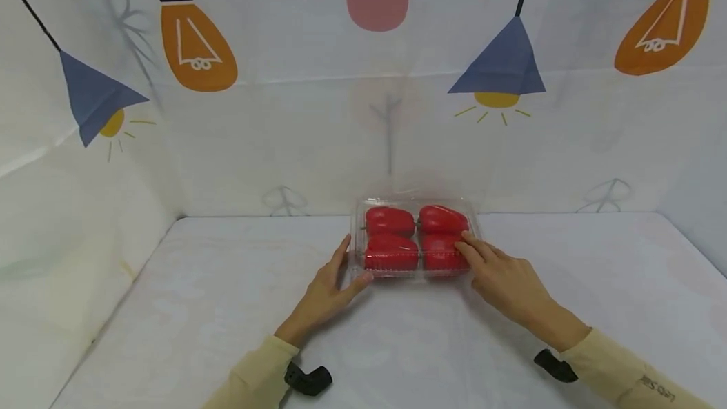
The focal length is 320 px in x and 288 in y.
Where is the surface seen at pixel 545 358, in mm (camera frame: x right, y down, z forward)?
(236, 222, 410)

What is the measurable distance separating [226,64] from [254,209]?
31.9 centimetres

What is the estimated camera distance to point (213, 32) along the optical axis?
405 mm

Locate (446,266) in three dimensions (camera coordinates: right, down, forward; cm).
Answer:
(13.6, 11.2, 51.6)

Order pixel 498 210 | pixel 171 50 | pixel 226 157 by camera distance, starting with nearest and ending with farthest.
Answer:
pixel 171 50, pixel 226 157, pixel 498 210

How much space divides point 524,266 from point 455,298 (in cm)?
13.9

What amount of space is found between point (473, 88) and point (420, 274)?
1.103 feet

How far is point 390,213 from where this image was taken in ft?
1.876

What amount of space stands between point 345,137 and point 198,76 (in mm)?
231

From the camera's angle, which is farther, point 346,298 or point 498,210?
point 498,210

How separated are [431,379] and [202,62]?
1.853 feet

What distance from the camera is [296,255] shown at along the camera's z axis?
0.598m

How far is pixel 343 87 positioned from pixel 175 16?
22.9cm

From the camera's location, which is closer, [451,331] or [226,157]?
[451,331]

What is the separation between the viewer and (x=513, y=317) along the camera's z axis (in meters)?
0.390

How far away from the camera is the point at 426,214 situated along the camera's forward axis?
580mm

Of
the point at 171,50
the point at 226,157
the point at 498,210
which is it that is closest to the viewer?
the point at 171,50

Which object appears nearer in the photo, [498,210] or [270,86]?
[270,86]

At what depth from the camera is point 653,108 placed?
1.582ft

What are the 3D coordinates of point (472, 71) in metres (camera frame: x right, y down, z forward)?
(0.156, -0.210, 0.441)

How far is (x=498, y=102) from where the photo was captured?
47.2 centimetres

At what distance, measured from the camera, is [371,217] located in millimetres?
565

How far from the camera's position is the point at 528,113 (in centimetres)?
48.8
